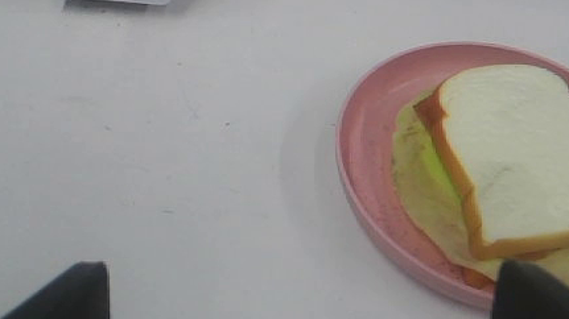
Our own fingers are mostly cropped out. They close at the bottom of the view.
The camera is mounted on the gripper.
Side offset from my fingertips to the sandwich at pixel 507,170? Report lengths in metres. right: 0.124
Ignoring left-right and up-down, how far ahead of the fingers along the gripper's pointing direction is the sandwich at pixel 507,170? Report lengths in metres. 0.250
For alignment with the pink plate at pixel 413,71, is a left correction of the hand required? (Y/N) N
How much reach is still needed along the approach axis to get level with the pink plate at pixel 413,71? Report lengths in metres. 0.362
